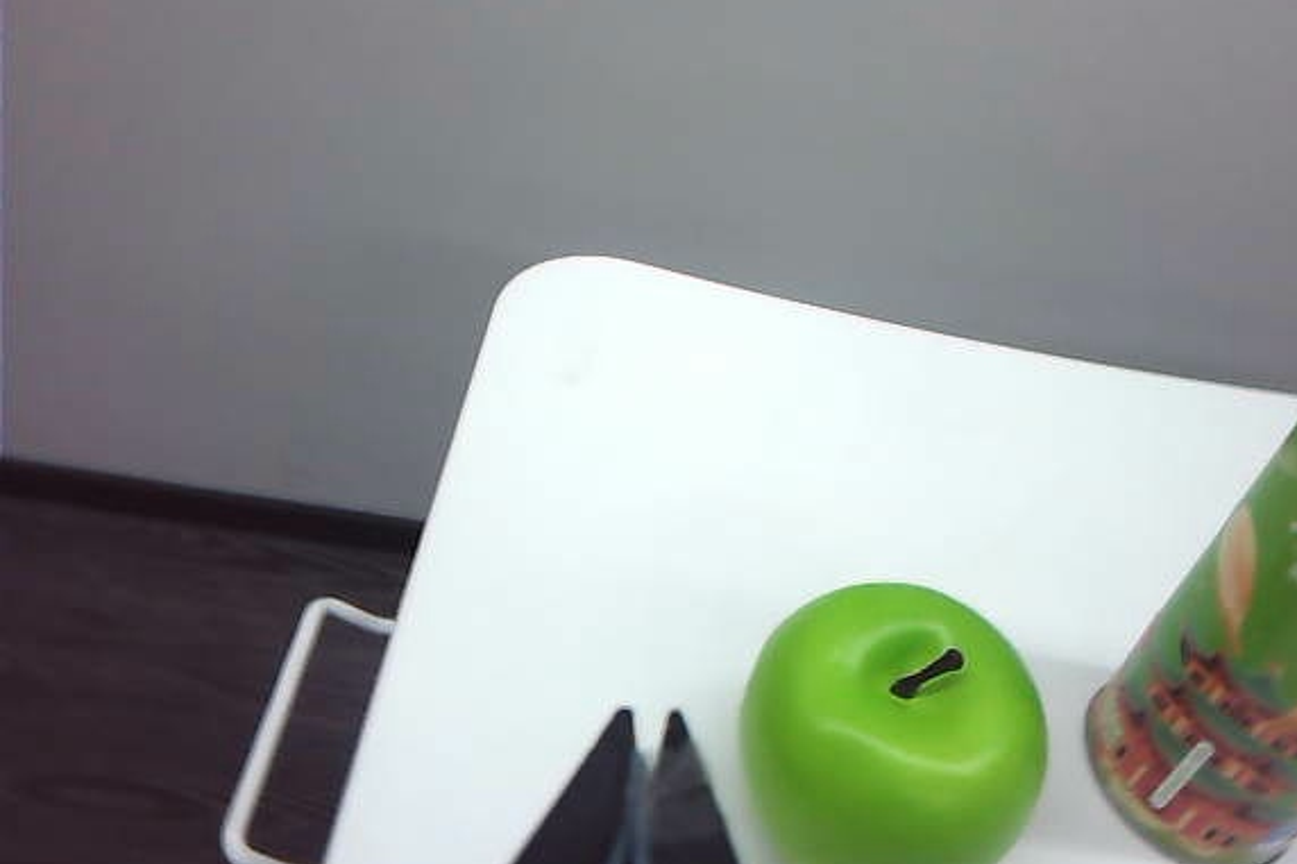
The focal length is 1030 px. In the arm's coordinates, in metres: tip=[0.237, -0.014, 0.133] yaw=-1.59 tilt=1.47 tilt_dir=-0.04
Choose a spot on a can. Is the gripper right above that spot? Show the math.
Can: pixel (1293, 658)
Spot straight below the gripper: below the image
Offset right in the image ≈ 0.159 m
Offset up in the image ≈ 0.107 m
Image right, in the arm's axes = (cos(yaw), sin(yaw)) = (cos(-1.59), sin(-1.59)) = (-0.019, -1.000)
Image up, in the arm's axes = (-sin(yaw), cos(yaw)) = (1.000, -0.019)
Move = offset right · image right + offset up · image up = 0.159 · (-0.019, -1.000) + 0.107 · (1.000, -0.019) = (0.104, -0.161) m
Target = tip + move = (0.237, -0.014) + (0.104, -0.161) = (0.341, -0.175) m
Length of the move = √(0.104² + (-0.161)²) = 0.192 m
Lined up (within 0.02 m)? 0.192 ≥ 0.02, so no
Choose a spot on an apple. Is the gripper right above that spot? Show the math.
Apple: pixel (894, 733)
Spot straight below the gripper: below the image
Offset right in the image ≈ 0.064 m
Offset up in the image ≈ 0.094 m
Image right, in the arm's axes = (cos(yaw), sin(yaw)) = (cos(-1.59), sin(-1.59)) = (-0.019, -1.000)
Image up, in the arm's axes = (-sin(yaw), cos(yaw)) = (1.000, -0.019)
Move = offset right · image right + offset up · image up = 0.064 · (-0.019, -1.000) + 0.094 · (1.000, -0.019) = (0.093, -0.066) m
Target = tip + move = (0.237, -0.014) + (0.093, -0.066) = (0.330, -0.080) m
Length of the move = √(0.093² + (-0.066)²) = 0.114 m
Lined up (within 0.02 m)? 0.114 ≥ 0.02, so no
